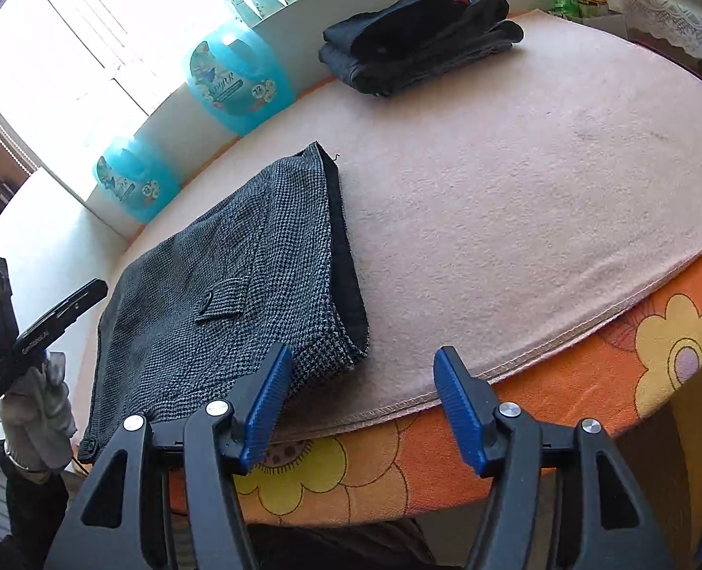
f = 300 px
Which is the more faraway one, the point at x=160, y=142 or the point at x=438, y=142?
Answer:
The point at x=160, y=142
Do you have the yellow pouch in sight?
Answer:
No
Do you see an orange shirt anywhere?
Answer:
No
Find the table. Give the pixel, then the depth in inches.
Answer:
x=528, y=187, 5.4 inches
